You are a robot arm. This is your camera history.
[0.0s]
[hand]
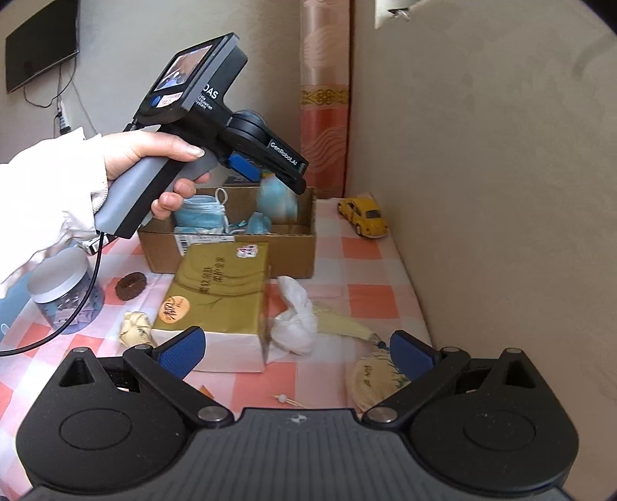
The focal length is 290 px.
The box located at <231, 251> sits 12 inches from the camera.
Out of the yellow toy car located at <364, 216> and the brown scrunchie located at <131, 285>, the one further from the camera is the yellow toy car.
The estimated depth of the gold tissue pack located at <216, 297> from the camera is 10 inches.
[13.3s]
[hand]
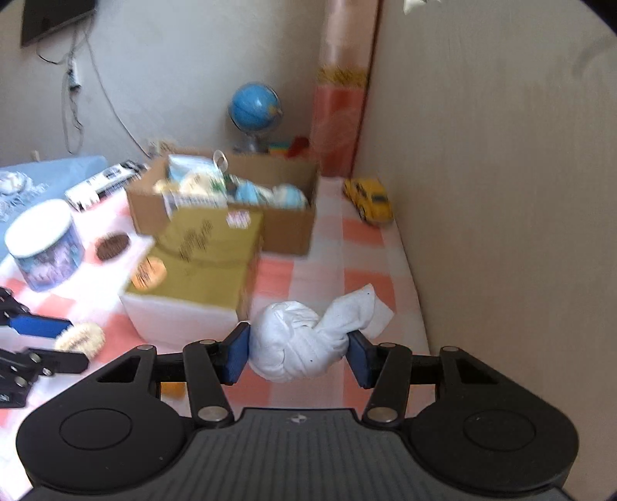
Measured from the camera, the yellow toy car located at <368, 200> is 16 inches away.
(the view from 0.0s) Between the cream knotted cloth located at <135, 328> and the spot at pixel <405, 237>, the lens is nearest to the cream knotted cloth located at <135, 328>.
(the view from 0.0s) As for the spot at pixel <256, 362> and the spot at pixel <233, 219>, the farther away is the spot at pixel <233, 219>.
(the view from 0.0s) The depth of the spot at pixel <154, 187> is 8 inches.
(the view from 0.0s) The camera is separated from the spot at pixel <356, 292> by 13 inches.
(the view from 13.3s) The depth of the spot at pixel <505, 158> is 7 inches.
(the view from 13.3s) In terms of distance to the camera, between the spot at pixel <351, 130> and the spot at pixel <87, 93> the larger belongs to the spot at pixel <87, 93>.
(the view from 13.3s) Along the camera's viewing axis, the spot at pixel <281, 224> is 12 inches out.
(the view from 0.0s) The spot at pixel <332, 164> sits 35 inches from the camera.
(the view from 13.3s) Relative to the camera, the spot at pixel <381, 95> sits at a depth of 23 inches.
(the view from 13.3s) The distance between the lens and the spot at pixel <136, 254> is 12 inches.
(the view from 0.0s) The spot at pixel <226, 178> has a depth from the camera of 52 inches.
